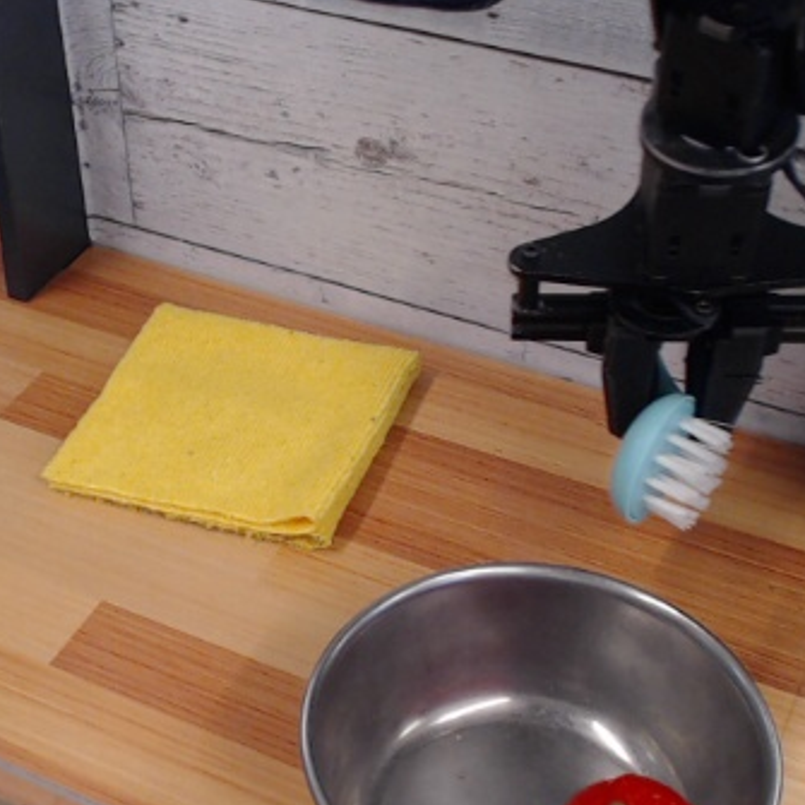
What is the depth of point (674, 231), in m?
0.39
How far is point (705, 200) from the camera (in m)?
0.38
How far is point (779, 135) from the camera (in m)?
0.37
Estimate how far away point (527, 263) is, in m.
0.42
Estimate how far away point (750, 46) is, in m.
0.34
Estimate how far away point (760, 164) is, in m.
0.37
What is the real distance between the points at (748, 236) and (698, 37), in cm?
6.2
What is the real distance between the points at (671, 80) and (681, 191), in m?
0.03
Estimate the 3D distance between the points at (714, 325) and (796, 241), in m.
0.03
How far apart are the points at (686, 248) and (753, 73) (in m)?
0.06
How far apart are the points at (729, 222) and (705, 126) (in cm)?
3.2
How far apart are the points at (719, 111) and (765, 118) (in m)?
0.01
